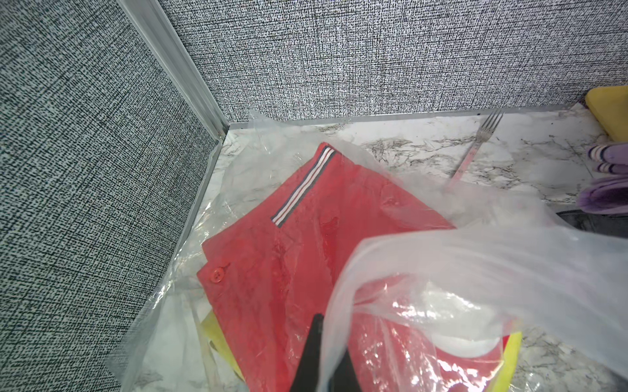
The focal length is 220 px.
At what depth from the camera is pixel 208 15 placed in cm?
39.8

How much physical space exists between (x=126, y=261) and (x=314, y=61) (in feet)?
1.57

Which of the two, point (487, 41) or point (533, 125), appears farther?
point (533, 125)

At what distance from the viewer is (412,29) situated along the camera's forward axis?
15.43 inches

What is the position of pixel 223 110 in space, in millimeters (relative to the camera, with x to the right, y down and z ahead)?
(-242, -208, 545)

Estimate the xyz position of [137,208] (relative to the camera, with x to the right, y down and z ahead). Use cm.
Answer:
(-31.6, 1.4, 37.8)

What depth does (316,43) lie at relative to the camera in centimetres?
42.0

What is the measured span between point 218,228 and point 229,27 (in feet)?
1.16

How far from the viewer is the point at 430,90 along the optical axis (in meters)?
0.47

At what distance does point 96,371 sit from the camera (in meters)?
0.31

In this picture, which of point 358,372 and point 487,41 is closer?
point 358,372

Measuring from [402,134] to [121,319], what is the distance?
1.927ft

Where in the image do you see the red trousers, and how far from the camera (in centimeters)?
(306,237), 24.7 centimeters

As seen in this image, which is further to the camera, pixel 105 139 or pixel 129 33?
pixel 129 33

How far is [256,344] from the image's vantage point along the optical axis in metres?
0.20

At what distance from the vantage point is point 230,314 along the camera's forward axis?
0.699ft

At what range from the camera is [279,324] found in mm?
204

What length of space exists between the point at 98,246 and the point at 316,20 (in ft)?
1.60
